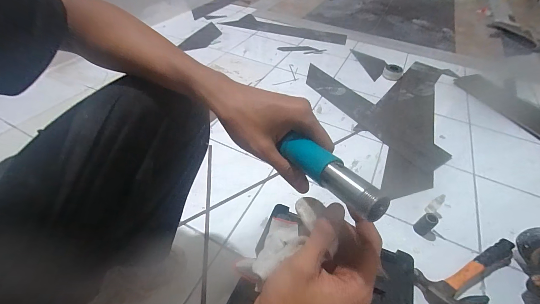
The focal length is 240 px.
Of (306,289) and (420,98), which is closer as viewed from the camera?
(306,289)

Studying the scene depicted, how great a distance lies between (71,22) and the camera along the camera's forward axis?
302 millimetres

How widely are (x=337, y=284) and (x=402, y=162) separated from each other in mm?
739

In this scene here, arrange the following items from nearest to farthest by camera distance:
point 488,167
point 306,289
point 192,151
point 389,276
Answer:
point 306,289 < point 192,151 < point 389,276 < point 488,167

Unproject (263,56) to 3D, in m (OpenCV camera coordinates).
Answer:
(-0.035, -0.557, 1.415)

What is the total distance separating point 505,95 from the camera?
1133 millimetres

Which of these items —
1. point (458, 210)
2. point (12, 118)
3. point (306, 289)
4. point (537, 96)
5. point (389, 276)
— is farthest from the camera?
point (537, 96)

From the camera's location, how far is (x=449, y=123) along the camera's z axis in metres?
1.015

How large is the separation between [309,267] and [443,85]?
138.3cm

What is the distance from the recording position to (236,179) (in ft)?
2.555

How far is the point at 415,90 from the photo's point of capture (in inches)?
46.12

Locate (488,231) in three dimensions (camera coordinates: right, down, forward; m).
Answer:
(0.621, 0.225, 0.693)

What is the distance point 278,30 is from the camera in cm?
158.4

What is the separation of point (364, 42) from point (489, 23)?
1424 millimetres

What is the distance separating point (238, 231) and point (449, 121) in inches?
38.40

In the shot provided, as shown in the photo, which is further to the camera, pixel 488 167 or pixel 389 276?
pixel 488 167

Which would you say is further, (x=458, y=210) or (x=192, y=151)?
(x=458, y=210)

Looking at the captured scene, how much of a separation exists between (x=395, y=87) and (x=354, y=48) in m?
0.401

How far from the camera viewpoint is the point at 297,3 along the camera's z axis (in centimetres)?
217.2

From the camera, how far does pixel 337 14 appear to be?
2.024 m

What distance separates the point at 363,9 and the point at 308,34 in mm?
908

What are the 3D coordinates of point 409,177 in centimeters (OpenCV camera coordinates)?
(45.6, 8.2, 79.4)

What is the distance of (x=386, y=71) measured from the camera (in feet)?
4.075
